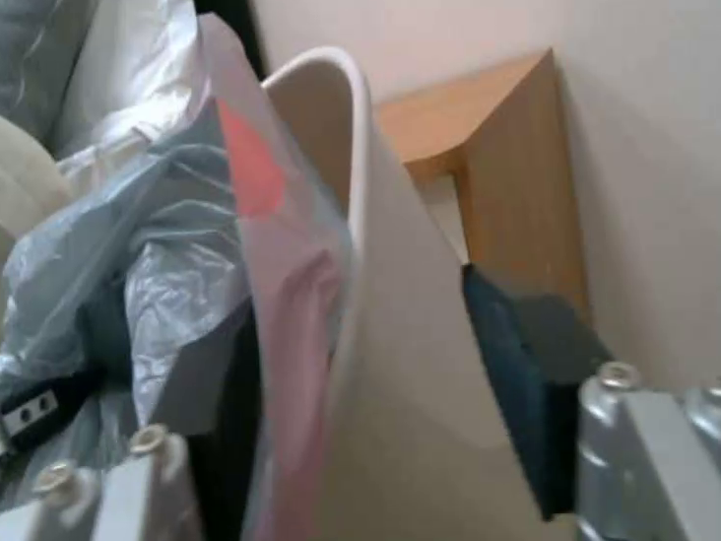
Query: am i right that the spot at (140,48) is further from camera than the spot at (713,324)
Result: yes
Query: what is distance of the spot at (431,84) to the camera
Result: 71.8 centimetres
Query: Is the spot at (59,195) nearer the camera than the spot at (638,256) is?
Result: yes
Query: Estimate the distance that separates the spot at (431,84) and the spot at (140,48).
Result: 45.5 centimetres
